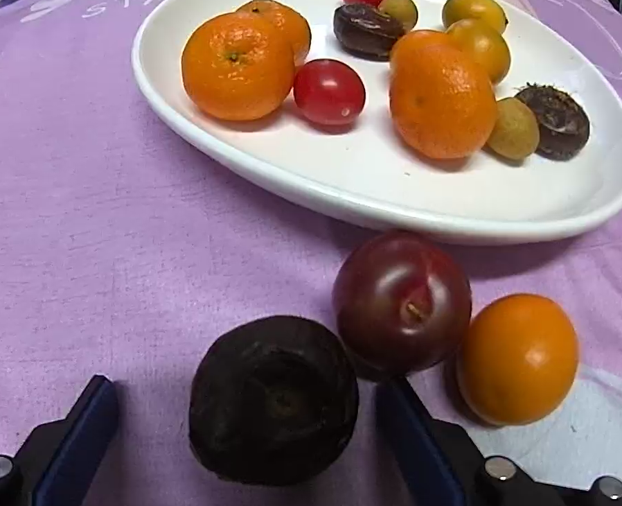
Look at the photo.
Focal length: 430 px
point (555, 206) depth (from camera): 158 mm.
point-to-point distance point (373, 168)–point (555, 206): 80 mm.
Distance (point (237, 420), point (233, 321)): 41 mm.
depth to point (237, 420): 93 mm.
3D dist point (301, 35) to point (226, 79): 61 mm.
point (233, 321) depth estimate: 129 mm.
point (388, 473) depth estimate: 108 mm.
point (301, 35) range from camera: 183 mm.
